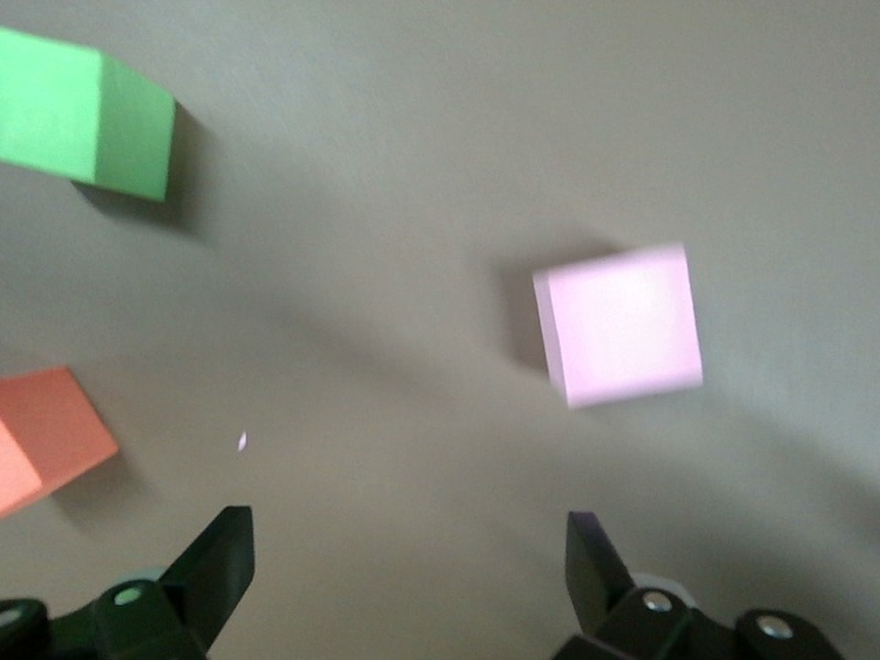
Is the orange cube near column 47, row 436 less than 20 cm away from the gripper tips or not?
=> no
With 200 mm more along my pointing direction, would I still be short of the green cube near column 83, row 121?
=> no
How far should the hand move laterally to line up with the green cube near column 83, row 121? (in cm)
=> Roughly 16 cm left for the green cube near column 83, row 121.
